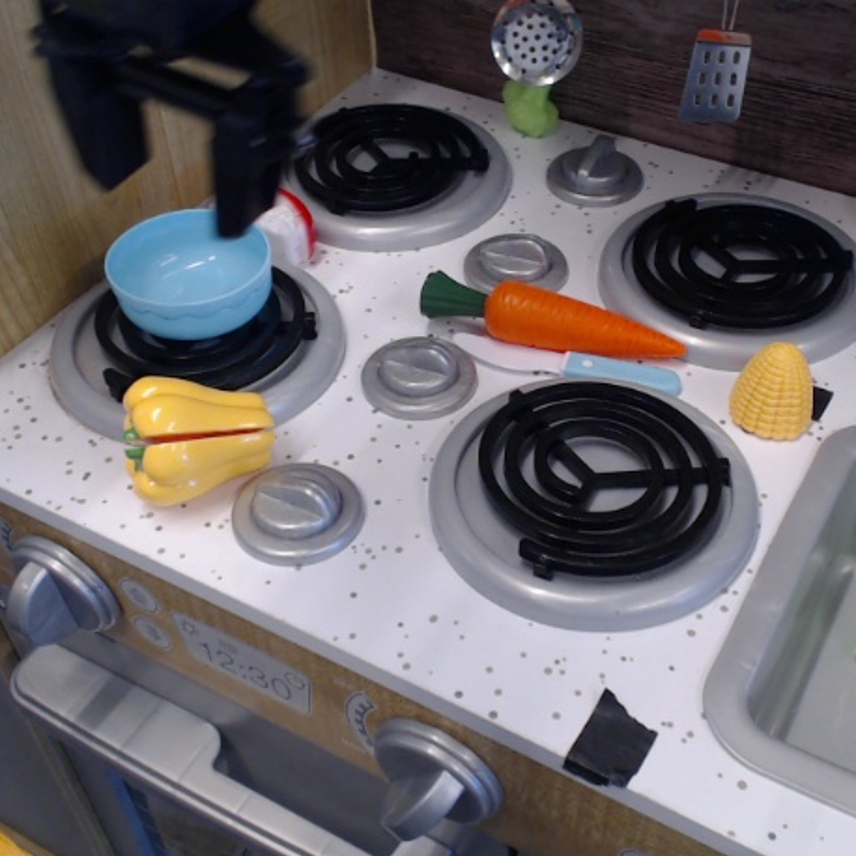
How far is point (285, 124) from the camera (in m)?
0.360
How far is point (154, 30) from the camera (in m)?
0.348
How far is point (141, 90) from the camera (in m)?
0.375
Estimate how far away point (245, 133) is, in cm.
35.6
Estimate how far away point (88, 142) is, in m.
0.390
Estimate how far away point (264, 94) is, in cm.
35.7
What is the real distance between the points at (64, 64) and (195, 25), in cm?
5.1
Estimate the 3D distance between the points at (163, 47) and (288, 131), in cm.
4.5
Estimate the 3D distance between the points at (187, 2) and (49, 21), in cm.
6.4
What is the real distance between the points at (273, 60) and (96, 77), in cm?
7.1
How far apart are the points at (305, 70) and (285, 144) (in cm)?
2.6
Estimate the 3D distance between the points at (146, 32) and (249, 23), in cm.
3.3
